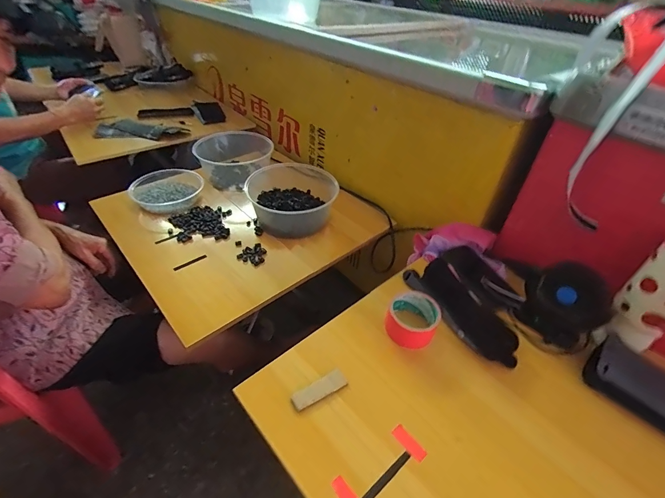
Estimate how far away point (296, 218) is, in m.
0.818
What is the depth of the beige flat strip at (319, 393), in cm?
48.8
